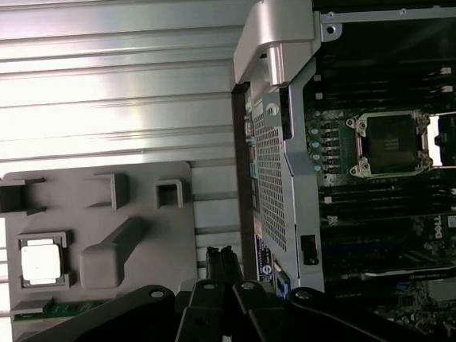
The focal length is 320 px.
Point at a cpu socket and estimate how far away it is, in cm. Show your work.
Position in the image: (392, 143)
Opposite edges: (356, 146), (427, 141)
Apparent span = sqrt((427 - 356)^2 + (146 - 141)^2) = 71 px
True span ≈ 8.2 cm
Depth = focal length * true span / apparent span = 320 * 8.2 / 71 = 37.0 cm
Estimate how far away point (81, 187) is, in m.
0.36
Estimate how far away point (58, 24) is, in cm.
37.1
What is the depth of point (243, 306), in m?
0.10
